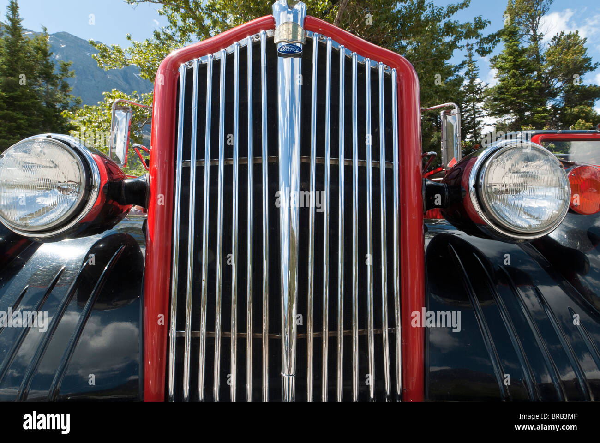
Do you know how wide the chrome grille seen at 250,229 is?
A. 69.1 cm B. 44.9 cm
B.
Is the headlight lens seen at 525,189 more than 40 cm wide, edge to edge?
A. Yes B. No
B.
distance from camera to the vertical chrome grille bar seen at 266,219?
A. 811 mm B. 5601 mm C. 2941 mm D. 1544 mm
A.
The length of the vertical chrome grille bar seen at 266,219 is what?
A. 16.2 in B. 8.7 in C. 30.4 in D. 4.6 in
C.
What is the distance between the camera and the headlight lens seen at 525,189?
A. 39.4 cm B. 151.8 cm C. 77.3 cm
C.
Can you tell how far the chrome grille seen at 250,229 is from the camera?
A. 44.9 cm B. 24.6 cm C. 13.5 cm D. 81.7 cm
D.
